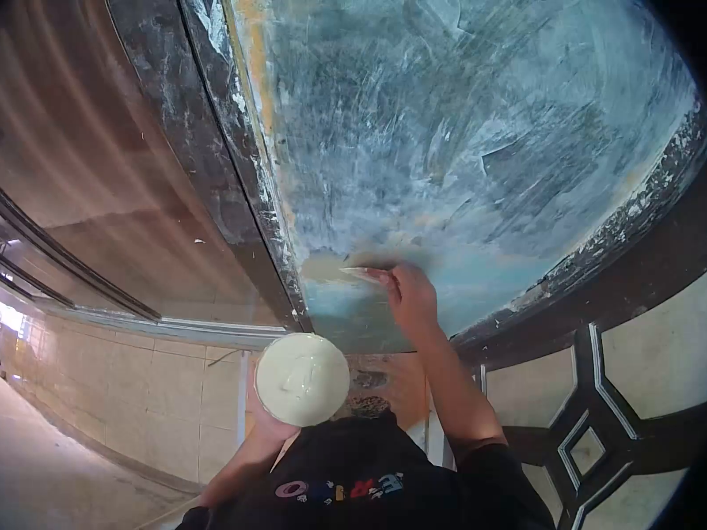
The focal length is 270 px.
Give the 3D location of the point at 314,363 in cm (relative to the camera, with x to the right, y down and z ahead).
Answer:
(-6.1, 15.9, 41.4)

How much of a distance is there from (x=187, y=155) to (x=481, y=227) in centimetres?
42.0

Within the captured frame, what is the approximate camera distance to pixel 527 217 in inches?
14.07

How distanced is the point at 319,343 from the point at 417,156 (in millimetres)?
313

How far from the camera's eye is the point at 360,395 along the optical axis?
129.8 centimetres

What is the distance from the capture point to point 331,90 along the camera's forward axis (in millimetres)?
199

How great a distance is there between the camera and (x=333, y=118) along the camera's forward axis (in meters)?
0.23

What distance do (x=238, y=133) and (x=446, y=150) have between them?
0.705 ft

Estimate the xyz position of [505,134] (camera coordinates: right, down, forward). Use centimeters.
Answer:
(16.4, -13.5, 23.0)

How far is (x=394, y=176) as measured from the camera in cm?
29.9

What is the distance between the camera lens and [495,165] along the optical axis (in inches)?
10.73

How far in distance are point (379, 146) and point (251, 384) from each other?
380 mm

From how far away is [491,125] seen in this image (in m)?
0.22

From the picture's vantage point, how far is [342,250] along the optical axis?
0.45 meters

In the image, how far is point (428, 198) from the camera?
33.2cm

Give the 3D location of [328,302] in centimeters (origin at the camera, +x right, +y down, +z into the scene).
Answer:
(-6.0, 9.3, 66.2)

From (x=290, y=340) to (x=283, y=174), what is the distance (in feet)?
0.87
